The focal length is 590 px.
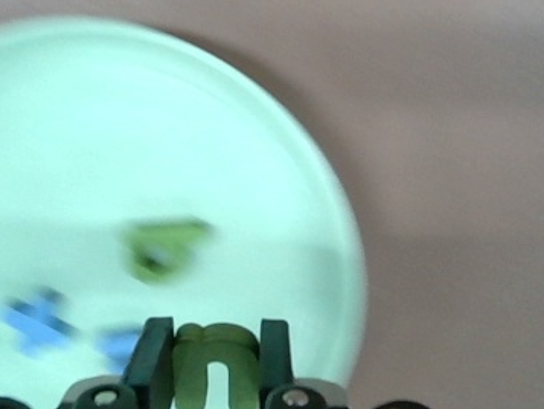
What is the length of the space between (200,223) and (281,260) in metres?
0.035

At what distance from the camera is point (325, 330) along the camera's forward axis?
0.234m

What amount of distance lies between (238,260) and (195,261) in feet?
0.058

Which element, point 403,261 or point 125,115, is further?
point 403,261

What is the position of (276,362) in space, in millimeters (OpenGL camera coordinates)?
(1, -36, -139)

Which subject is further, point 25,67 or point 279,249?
point 279,249

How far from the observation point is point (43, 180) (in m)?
0.235

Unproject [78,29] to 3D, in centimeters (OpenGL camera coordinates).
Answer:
(-6.6, 6.0, -19.5)

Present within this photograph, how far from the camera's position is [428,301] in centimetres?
25.1

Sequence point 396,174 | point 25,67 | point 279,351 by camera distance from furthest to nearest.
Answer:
point 396,174 → point 25,67 → point 279,351

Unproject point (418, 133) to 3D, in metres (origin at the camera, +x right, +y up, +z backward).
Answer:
(0.057, 0.028, -0.229)

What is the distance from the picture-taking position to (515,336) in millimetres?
255

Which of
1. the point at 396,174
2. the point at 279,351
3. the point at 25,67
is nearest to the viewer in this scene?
the point at 279,351

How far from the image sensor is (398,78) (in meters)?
0.223

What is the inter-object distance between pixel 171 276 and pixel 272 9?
11.4 cm

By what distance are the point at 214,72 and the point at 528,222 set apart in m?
0.138

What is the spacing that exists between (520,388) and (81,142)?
211 millimetres

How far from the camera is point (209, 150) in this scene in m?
0.227

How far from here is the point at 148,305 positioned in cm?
25.0

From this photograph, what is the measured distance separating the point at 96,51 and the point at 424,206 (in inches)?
5.50

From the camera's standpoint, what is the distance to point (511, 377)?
261mm

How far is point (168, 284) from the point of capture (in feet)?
0.809
